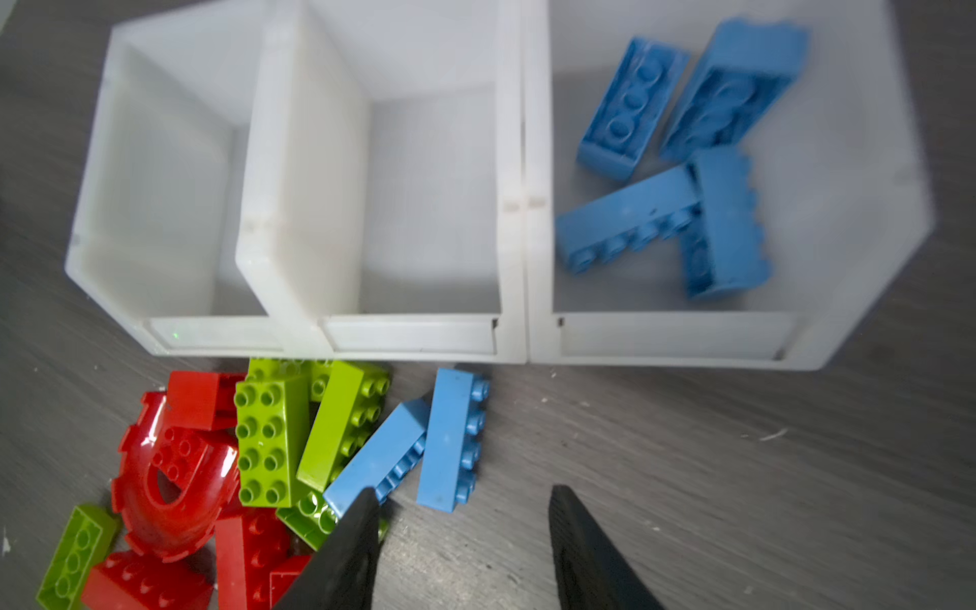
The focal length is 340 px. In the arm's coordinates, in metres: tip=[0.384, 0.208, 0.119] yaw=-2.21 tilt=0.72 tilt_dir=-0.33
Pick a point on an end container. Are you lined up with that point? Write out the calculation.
End container: at (676, 338)
Where the gripper would land, going straight down: (512, 440)
Error right in the picture ≈ 0.077 m
Error up in the picture ≈ 0.047 m
Picture right, in the arm's axes = (cos(yaw), sin(yaw)) = (cos(-2.21), sin(-2.21)) = (-0.597, -0.803)
Picture up, in the arm's axes = (-sin(yaw), cos(yaw)) = (0.803, -0.597)
Move = error right · picture right + error up · picture up = 0.077 · (-0.597, -0.803) + 0.047 · (0.803, -0.597) = (-0.008, -0.090) m
New position = tip + move = (0.384, 0.208) + (-0.008, -0.090) = (0.376, 0.118) m
Distance to move = √((-0.008)² + (-0.090)²) = 0.090 m
Lined up (within 0.02 m)? 0.090 ≥ 0.02, so no
